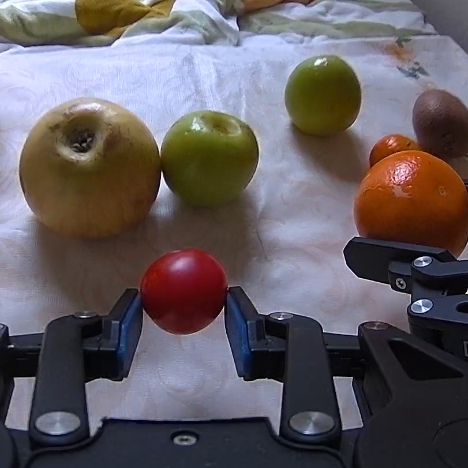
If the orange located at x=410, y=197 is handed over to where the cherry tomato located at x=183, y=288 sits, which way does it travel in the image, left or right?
left
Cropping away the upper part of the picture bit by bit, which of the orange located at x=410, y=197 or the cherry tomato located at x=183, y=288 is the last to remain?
the cherry tomato
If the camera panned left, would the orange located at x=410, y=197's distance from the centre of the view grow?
yes
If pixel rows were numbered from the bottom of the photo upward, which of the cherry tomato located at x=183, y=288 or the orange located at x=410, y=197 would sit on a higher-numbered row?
the orange
